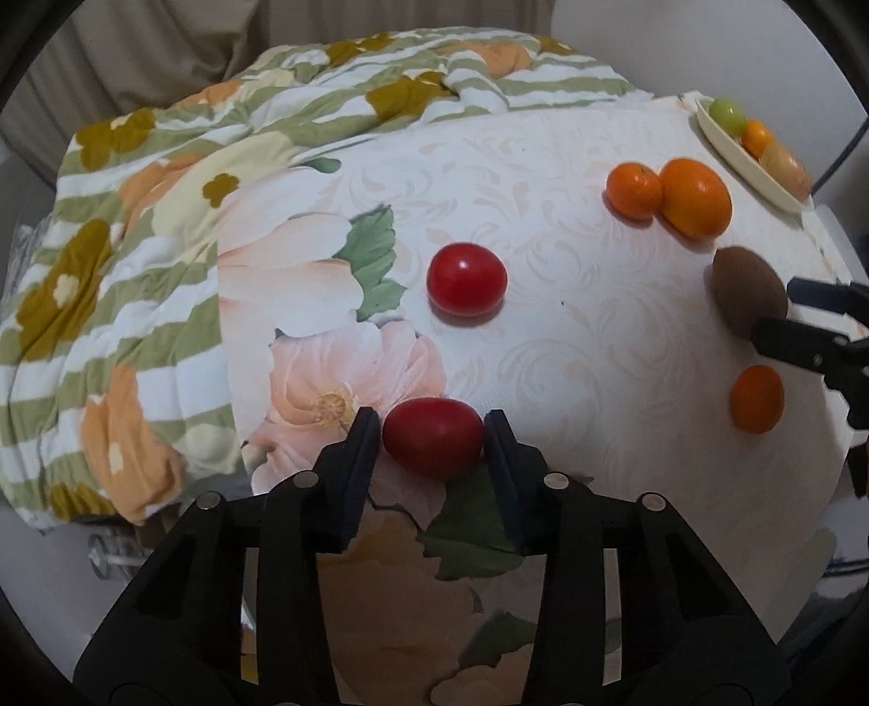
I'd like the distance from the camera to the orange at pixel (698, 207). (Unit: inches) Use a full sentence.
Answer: Looking through the camera, the orange at pixel (698, 207) is about 5.5 in away.
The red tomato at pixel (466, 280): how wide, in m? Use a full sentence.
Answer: The real width of the red tomato at pixel (466, 280) is roughly 0.033 m.
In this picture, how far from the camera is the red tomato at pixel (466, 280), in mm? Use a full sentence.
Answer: The red tomato at pixel (466, 280) appears at a camera distance of 126 mm.
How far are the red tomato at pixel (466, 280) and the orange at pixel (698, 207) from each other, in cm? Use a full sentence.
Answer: The distance separating the red tomato at pixel (466, 280) and the orange at pixel (698, 207) is roughly 15.4 cm.
